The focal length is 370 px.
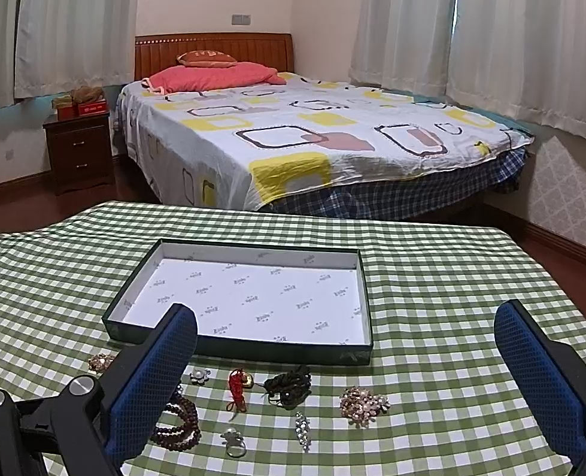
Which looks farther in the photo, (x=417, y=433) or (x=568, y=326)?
(x=568, y=326)

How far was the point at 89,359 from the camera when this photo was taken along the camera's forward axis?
38.0 centimetres

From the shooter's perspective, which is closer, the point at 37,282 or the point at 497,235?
the point at 37,282

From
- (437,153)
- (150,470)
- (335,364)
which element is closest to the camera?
(150,470)

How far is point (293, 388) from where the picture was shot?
0.364 meters

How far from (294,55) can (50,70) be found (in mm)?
2021

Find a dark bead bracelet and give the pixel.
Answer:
[179,421]

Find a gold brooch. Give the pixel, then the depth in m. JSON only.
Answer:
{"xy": [363, 403], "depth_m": 0.342}

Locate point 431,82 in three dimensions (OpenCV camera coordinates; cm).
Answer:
(75.0, -85.7, 179.5)

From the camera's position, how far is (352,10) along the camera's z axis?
223.0cm

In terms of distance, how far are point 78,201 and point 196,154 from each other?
1.393m

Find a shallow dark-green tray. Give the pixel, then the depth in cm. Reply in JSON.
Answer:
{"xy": [245, 350], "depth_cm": 40.0}

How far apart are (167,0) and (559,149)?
2761 mm

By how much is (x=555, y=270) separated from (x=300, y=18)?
8.846 feet

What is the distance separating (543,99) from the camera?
132.7cm

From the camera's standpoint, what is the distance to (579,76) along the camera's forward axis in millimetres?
1105

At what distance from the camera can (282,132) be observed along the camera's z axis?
1088 millimetres

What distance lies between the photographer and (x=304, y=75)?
113.04 inches

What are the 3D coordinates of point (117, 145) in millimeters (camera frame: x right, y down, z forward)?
(-1324, -648, 2451)

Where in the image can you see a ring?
(233, 440)

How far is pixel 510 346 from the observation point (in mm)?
93
